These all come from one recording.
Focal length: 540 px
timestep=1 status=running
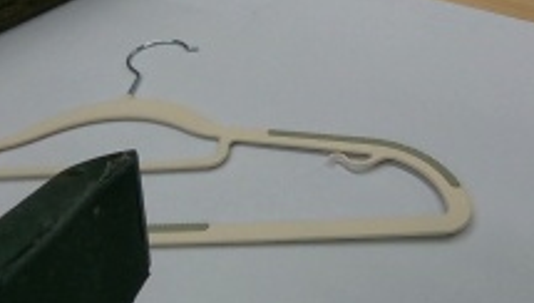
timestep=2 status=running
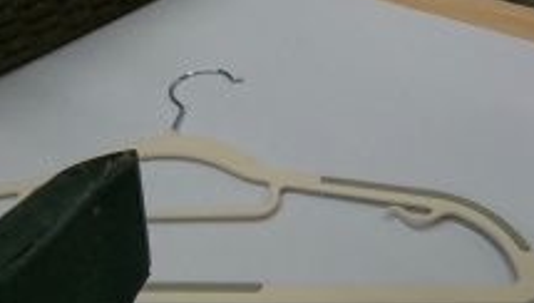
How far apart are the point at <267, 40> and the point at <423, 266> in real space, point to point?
~9.9 in
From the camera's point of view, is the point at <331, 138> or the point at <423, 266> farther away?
The point at <331, 138>
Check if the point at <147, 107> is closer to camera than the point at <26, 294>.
No
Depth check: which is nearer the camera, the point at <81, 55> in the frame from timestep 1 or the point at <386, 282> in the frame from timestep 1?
The point at <386, 282> in the frame from timestep 1
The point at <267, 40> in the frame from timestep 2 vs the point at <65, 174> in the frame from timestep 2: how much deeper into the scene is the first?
~14.3 in
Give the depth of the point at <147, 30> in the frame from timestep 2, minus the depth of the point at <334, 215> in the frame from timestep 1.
8.1 in
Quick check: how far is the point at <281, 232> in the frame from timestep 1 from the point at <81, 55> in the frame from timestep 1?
~9.9 in
